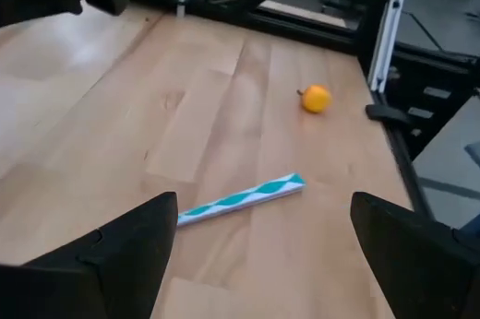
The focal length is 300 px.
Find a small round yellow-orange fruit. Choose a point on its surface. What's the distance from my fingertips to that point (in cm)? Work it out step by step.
Where the fingertips would meet: pixel (267, 208), depth ~ 11.0 cm
Small round yellow-orange fruit: pixel (316, 97), depth ~ 34.6 cm
Forward = object depth - fingertip depth = 34.6 - 11.0 = 23.6 cm
Right of the fingertips ~ 7.8 cm
Down from the fingertips ~ -8.7 cm
Distance = sqrt(forward**2 + right**2 + down**2) = sqrt(23.6**2 + 7.8**2 + (-8.7)**2) = 26.3 cm
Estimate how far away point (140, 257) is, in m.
0.077
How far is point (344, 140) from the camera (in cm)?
33.1
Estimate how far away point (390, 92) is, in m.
0.531
